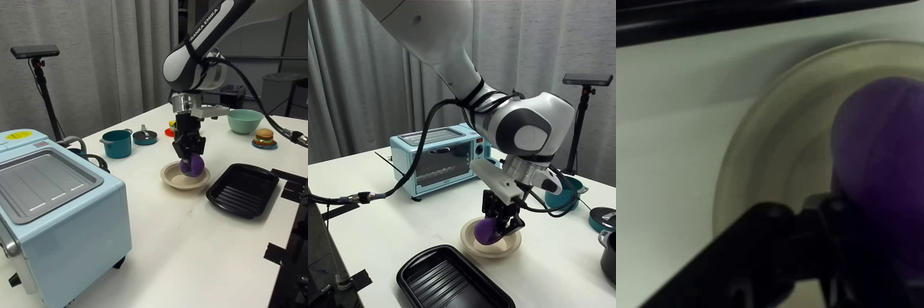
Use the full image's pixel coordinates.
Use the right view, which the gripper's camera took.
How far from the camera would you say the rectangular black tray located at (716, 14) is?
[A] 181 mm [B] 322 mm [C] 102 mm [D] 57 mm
[A] 181 mm
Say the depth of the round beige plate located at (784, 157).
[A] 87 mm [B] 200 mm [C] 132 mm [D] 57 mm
[B] 200 mm
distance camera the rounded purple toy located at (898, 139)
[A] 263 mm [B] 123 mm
[B] 123 mm
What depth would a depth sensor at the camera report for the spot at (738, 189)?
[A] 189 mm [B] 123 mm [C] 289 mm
[A] 189 mm
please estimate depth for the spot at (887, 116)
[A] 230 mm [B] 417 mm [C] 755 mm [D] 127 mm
[D] 127 mm
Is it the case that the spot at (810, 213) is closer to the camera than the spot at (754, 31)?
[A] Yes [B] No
[A] Yes
